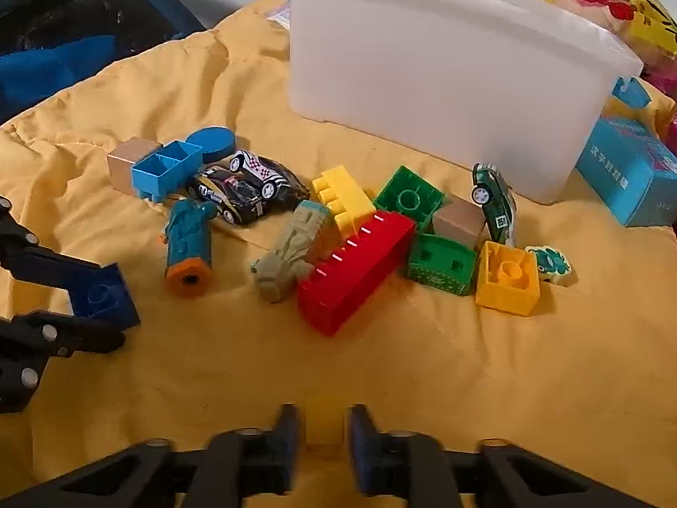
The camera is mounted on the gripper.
If a gripper carried one of them right in front of its camera, which would leave more of the scene visible, the white bin at [465, 71] or the long red plastic building brick at [343, 281]?
Answer: The long red plastic building brick.
Would recording the width of the long red plastic building brick at [343, 281] in place of the width of the white bin at [465, 71] overestimate or underestimate the true width of the white bin at [465, 71]?
Answer: Underestimate.
